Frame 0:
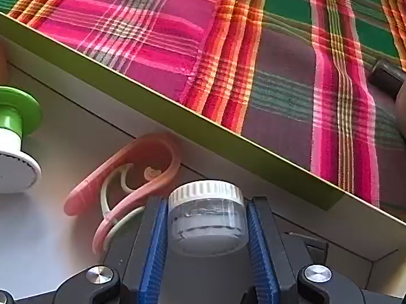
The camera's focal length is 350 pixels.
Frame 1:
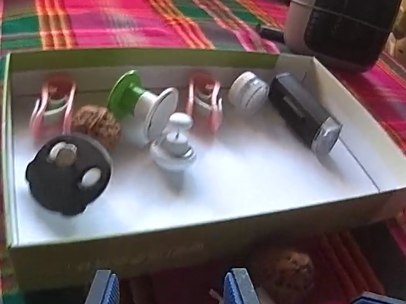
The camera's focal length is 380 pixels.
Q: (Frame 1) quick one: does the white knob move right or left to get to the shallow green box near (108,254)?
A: left
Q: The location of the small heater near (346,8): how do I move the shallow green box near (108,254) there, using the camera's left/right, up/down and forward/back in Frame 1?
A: right 200 mm; up 201 mm; forward 175 mm
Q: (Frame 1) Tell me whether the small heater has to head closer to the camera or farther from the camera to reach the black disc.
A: closer
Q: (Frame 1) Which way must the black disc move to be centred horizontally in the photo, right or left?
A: right
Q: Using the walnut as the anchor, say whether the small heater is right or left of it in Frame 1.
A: right
